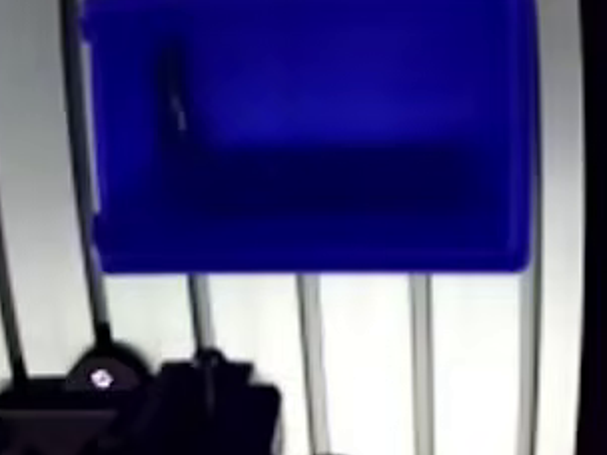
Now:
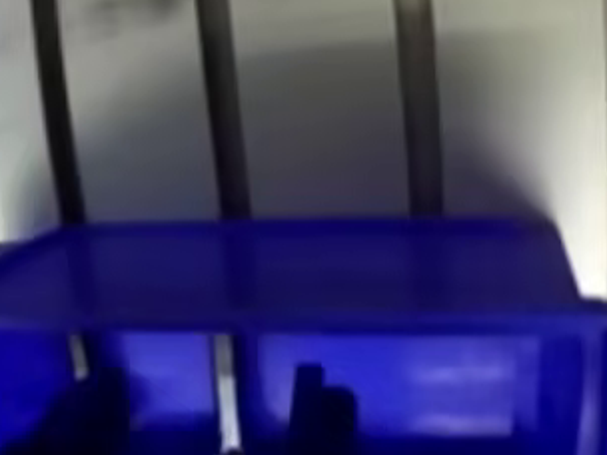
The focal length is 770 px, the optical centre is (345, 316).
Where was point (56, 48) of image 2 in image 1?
out of view
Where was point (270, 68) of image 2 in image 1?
out of view
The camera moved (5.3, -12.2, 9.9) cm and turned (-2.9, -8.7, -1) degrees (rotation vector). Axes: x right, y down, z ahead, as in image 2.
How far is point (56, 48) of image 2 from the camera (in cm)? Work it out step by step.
Match in image 1: out of view, so can't triangulate
Depth by eye ≈ 19.8 cm
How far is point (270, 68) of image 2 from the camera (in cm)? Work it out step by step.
Match in image 1: out of view, so can't triangulate
Depth by eye ≈ 18.4 cm
